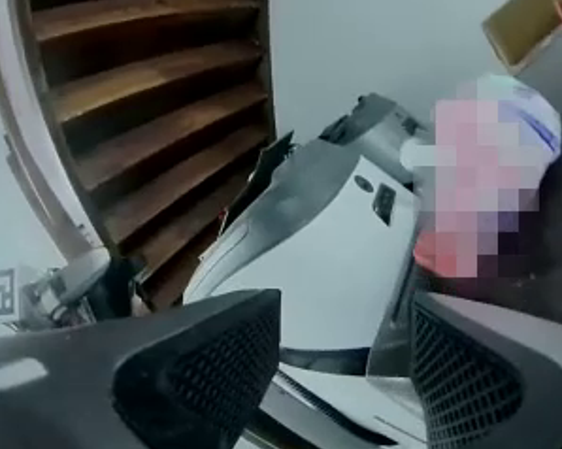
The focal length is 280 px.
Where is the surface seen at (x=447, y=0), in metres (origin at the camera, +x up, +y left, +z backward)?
(1.018, -0.747, -0.900)

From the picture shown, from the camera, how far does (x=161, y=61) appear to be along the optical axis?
3.737 ft

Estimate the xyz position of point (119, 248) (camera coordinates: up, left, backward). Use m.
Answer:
(-0.126, 0.726, -1.275)

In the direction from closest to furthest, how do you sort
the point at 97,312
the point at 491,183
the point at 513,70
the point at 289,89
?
1. the point at 491,183
2. the point at 97,312
3. the point at 513,70
4. the point at 289,89

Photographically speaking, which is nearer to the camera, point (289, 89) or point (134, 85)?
point (134, 85)

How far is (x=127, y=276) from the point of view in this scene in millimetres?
350

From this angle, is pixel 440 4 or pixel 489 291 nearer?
pixel 489 291

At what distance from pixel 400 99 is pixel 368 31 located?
402 millimetres

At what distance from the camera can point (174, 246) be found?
1.563 m

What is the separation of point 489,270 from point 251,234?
400 millimetres

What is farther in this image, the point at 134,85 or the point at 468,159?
the point at 134,85

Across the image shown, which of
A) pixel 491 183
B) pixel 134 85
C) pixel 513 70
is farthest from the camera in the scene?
pixel 134 85

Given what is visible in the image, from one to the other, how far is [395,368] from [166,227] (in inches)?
60.46

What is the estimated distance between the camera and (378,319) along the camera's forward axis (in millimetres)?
479

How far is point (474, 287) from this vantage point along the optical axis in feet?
0.650

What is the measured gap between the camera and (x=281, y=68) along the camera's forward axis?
61.51 inches

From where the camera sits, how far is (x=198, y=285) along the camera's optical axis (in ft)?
2.141

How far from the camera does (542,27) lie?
1.686 ft

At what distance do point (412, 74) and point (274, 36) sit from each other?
848 mm

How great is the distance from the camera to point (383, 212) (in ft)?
1.890

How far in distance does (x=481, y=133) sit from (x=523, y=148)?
39 millimetres

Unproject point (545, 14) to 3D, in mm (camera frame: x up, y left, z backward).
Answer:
(622, -810, -480)

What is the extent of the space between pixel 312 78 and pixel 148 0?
3.118 feet
